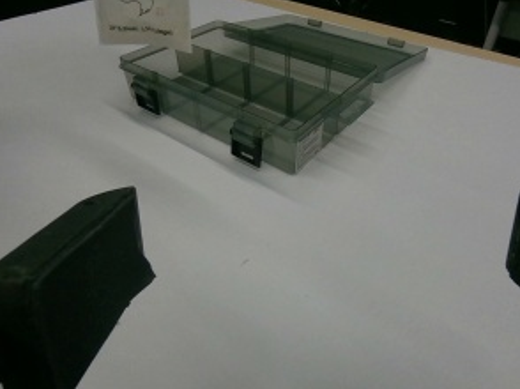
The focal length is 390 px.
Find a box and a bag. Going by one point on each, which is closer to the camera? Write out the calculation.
Box: at (269, 89), depth: about 34.1 cm
Bag: at (138, 0), depth: about 25.6 cm
Compare the depths: 25.6 < 34.1
Closer: bag
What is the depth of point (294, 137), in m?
0.26
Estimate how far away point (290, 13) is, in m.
0.58
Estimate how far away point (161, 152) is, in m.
0.30
